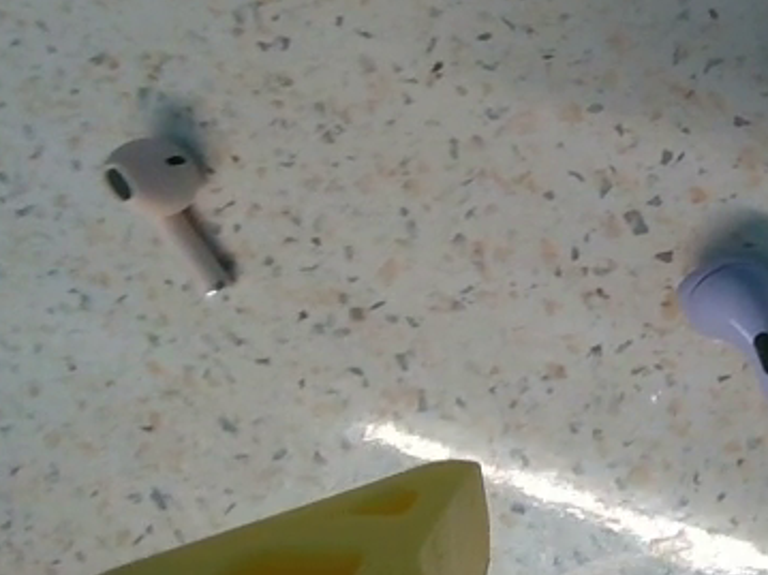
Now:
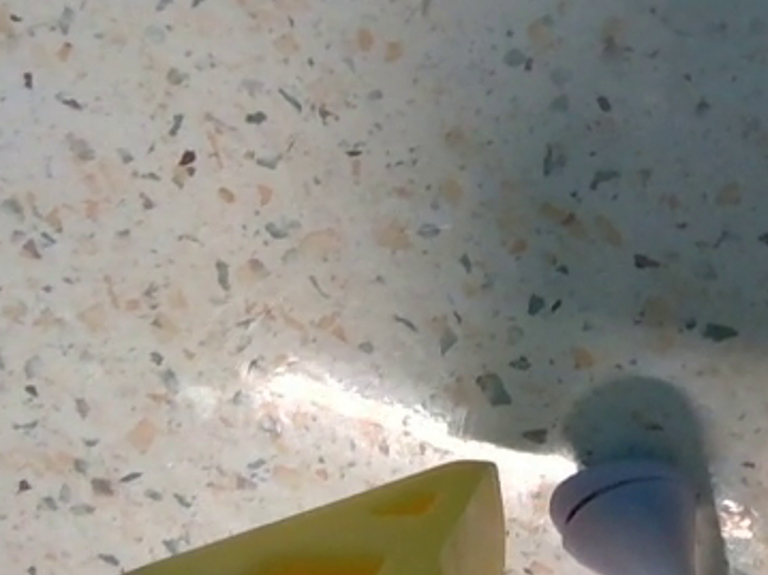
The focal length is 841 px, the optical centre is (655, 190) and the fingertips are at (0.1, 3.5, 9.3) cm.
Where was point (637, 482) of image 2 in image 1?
[737, 266]
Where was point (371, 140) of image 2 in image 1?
[559, 46]
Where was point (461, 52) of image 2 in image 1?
out of view
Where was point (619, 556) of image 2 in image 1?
[726, 314]
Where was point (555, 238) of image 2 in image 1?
[680, 108]
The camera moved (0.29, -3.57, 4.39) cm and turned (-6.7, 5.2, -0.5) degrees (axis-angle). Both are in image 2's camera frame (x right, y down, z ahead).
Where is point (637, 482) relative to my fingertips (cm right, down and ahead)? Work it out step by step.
Match in image 1: (737, 266)
Lens distortion: small
Corrected for the turn = (737, 266) rotated by (6.7, -5.2, 0.5) degrees = (660, 168)
Parallax in y = 168 - 482 = -314 px
Pixels from centre = 168 - 190 = -22 px
Depth = (focal length * move down - pixels from centre * move ahead) / parallax = (841 * (-3.57) - (-22) * 4.39) / (-314) = (-3002.37 - (-96.58)) / (-314) = -2905.79 / (-314) = 9.3 cm
Right of the camera = (x - centre x) * depth / focal length = (637 - 655) * 9.3 / 841 = -0.2 cm
Down from the camera = (y - centre y) * depth / focal length = (482 - 190) * 9.3 / 841 = 3.2 cm
From the fingertips = (right, down, depth) - fingertips = (-0.2, 3.2, 9.3) - (0.1, 3.5, 9.3) = (-0.3, -0.3, 0.0) cm
Between the fingers? yes
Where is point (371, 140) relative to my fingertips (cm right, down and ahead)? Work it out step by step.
Match in image 1: (559, 46)
Lens distortion: small
Corrected for the turn = (559, 46) rotated by (6.7, -5.2, 0.5) degrees = (479, -62)
Parallax in y = -62 - 140 = -202 px
Pixels from centre = -62 - 190 = -252 px
Depth = (focal length * move down - pixels from centre * move ahead) / parallax = (841 * (-3.57) - (-252) * 4.39) / (-202) = (-3002.37 - (-1106.28)) / (-202) = -1896.09 / (-202) = 9.4 cm
Right of the camera = (x - centre x) * depth / focal length = (371 - 655) * 9.4 / 841 = -3.2 cm
Down from the camera = (y - centre y) * depth / focal length = (140 - 190) * 9.4 / 841 = -0.6 cm
From the fingertips = (right, down, depth) - fingertips = (-3.2, -0.6, 9.4) - (0.1, 3.5, 9.3) = (-3.3, -4.1, 0.1) cm
Between the fingers? no
